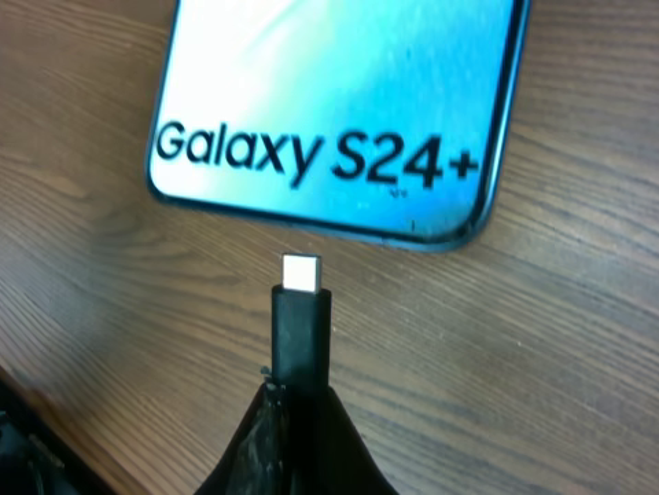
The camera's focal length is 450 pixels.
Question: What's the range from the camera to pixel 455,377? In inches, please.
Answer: 10.5

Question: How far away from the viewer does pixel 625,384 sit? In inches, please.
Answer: 9.3

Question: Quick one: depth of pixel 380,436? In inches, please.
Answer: 11.0

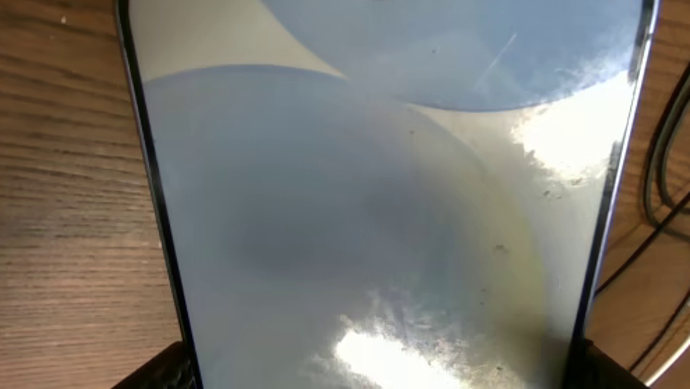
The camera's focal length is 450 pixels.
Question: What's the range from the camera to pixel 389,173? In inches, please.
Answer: 2.9

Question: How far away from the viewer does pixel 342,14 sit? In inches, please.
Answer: 2.6

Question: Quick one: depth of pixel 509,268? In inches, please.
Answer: 3.1

